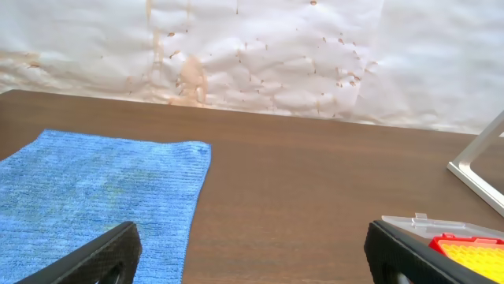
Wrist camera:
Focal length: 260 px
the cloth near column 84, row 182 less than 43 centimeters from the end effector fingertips Yes.
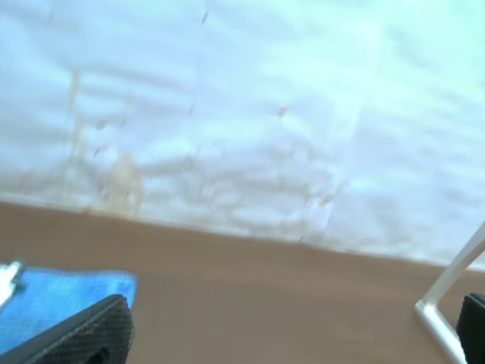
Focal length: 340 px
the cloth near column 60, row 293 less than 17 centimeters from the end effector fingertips No.
